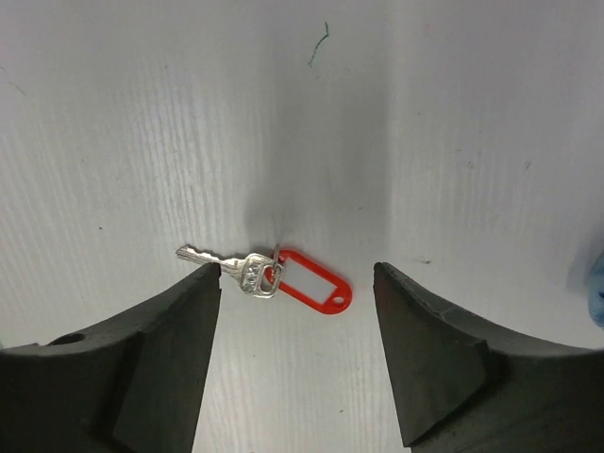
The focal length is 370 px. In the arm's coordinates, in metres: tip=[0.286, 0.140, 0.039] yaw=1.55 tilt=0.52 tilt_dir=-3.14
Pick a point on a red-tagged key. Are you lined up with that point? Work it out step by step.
Red-tagged key: pixel (307, 280)
Where the gripper would land: (298, 240)
Gap right in the picture ≈ 0.004 m
Gap up in the picture ≈ -0.022 m
Picture right, in the arm's axes = (cos(yaw), sin(yaw)) = (cos(1.55), sin(1.55)) = (0.021, 1.000)
Picture up, in the arm's axes = (-sin(yaw), cos(yaw)) = (-1.000, 0.021)
Move = gap right × picture right + gap up × picture up = 0.004 × (0.021, 1.000) + (-0.022) × (-1.000, 0.021) = (0.022, 0.004) m
Target = tip + move = (0.286, 0.140) + (0.022, 0.004) = (0.308, 0.144) m
Length of the move = √(0.022² + 0.004²) = 0.022 m
Lined up (within 0.02 m)? 0.022 ≥ 0.02, so no
